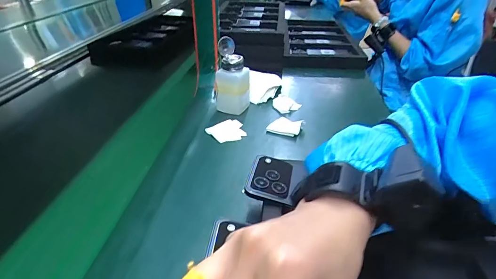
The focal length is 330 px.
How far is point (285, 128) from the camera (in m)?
0.560
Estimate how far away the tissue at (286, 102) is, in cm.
64.3
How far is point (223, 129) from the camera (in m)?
0.560
